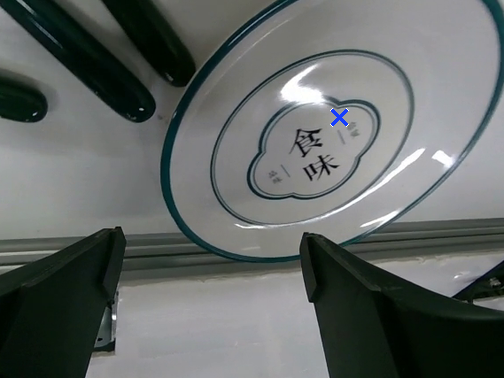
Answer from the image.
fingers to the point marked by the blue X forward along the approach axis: 2.7 in.
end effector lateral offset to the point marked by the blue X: 2.6 in right.
